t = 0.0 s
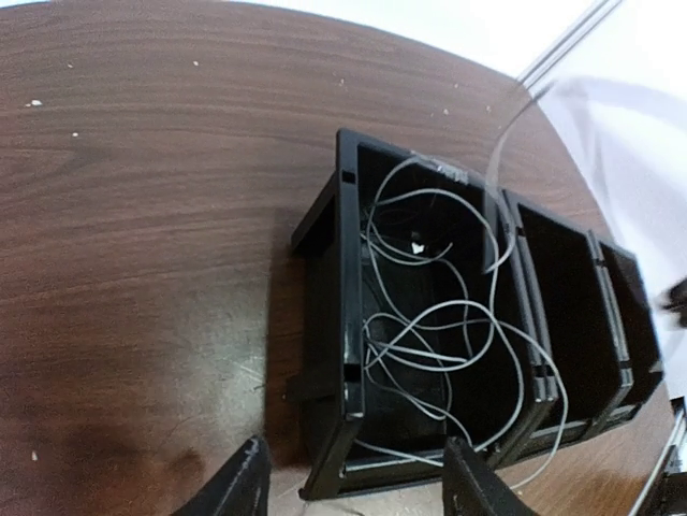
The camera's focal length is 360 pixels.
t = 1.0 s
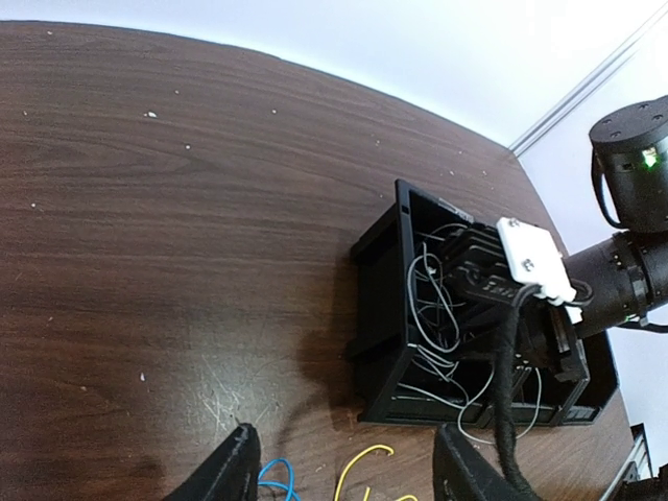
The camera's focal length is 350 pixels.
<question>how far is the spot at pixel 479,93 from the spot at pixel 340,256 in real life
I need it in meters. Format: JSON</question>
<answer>{"value_m": 0.520}</answer>
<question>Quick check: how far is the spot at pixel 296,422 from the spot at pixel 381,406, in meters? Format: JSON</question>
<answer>{"value_m": 0.058}</answer>
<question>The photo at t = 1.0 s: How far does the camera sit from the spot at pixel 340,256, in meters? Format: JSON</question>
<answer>{"value_m": 0.312}</answer>
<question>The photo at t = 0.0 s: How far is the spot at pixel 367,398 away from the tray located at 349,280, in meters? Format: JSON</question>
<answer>{"value_m": 0.099}</answer>
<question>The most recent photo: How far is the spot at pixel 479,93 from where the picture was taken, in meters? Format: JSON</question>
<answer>{"value_m": 0.608}</answer>
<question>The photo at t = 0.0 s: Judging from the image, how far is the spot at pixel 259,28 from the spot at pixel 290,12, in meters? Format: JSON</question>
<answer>{"value_m": 0.069}</answer>
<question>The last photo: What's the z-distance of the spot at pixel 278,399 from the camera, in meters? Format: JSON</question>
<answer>{"value_m": 0.221}</answer>
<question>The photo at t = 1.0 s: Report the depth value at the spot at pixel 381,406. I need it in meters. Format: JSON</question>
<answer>{"value_m": 0.210}</answer>
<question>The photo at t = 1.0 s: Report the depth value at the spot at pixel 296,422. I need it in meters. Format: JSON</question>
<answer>{"value_m": 0.219}</answer>
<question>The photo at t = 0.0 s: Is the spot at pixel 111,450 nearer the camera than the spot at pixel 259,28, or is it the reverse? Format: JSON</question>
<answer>{"value": "spot at pixel 111,450"}</answer>
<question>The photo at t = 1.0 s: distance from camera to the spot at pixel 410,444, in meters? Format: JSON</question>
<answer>{"value_m": 0.250}</answer>
